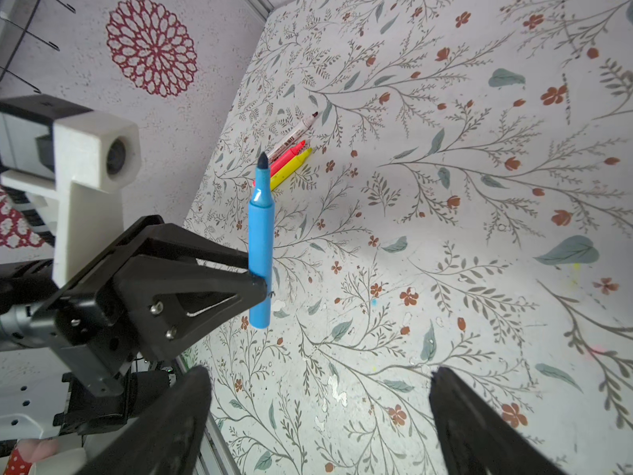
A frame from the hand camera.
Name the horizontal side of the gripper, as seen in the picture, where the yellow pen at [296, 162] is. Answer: left
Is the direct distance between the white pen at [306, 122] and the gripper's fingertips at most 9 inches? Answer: no
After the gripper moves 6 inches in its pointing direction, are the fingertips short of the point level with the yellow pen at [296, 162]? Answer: yes
